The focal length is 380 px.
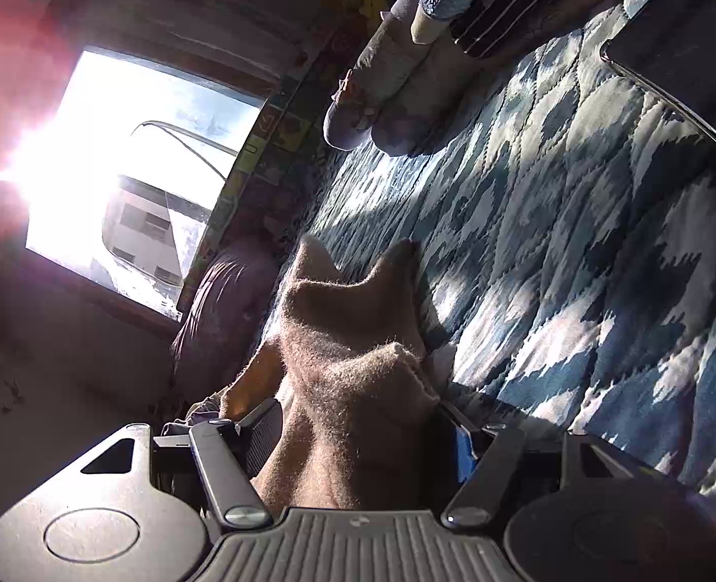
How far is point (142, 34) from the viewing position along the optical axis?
1.382 meters

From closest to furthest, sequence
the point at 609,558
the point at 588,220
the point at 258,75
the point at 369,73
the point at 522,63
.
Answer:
1. the point at 609,558
2. the point at 588,220
3. the point at 522,63
4. the point at 369,73
5. the point at 258,75

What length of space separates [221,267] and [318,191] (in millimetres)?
523

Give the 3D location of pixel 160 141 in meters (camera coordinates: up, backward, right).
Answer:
(0.777, -1.628, -0.994)

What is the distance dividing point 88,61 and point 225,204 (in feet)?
4.294

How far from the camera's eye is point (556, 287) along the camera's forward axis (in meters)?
0.135

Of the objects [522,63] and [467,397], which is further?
[522,63]

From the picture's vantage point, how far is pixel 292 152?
1736mm

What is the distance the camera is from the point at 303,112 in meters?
1.660

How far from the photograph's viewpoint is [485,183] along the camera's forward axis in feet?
0.742

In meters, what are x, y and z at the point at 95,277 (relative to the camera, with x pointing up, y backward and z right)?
(0.107, -1.871, -1.566)

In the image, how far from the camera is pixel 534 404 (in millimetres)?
122

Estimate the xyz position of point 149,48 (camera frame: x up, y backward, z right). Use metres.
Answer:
(1.269, -1.430, -1.059)

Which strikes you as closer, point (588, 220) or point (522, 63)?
point (588, 220)

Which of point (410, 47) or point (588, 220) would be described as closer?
point (588, 220)

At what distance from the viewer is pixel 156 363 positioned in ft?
6.797

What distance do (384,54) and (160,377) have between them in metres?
2.309

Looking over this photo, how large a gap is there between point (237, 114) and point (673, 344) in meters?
1.976

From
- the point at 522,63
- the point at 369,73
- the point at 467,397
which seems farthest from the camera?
the point at 369,73

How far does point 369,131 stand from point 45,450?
242.8 cm

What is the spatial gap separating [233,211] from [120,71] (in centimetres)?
110.9

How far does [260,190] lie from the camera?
1.782 metres

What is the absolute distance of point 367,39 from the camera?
1.540 meters
